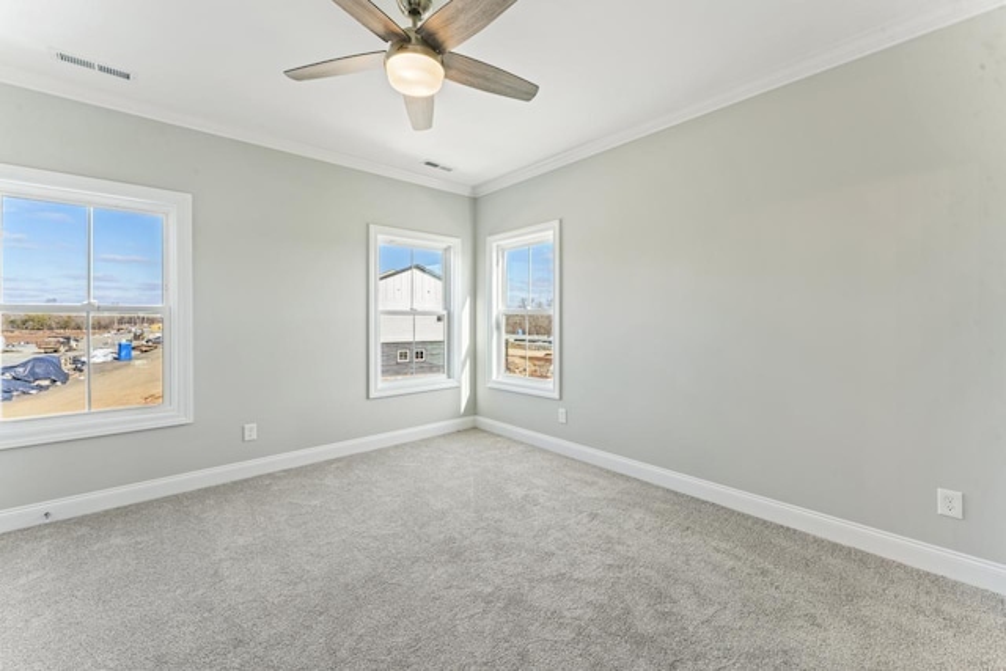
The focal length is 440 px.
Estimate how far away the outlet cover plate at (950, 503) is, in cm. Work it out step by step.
Opposite edges: (950, 489), (950, 517)
Real size ≈ 13.5 cm
Size in pixels = 517 - 489 = 28 px
Distance from the camera = focal length * real size / size in pixels = 440 * 13.5 / 28 = 212.1 cm
